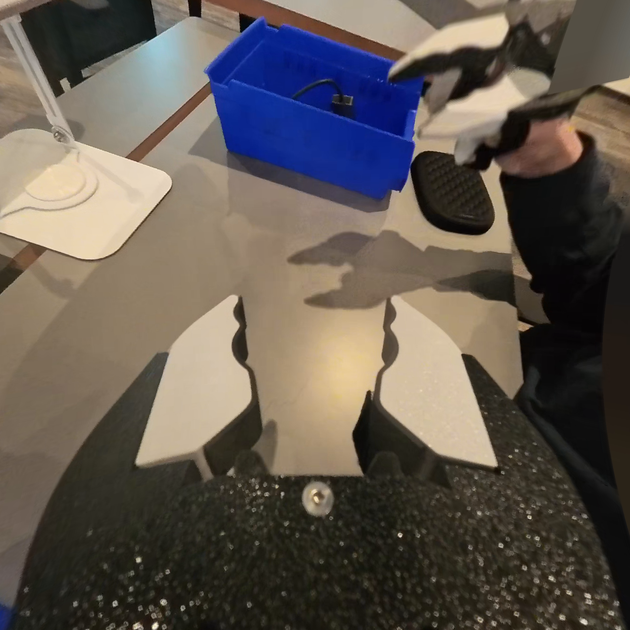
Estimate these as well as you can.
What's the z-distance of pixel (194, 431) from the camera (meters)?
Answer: 0.07 meters
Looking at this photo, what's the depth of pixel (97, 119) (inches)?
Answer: 16 inches
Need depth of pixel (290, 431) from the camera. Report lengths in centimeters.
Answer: 26 centimeters
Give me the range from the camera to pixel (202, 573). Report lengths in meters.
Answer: 0.04 meters
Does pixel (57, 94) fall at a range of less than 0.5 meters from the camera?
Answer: no
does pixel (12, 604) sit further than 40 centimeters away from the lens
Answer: no
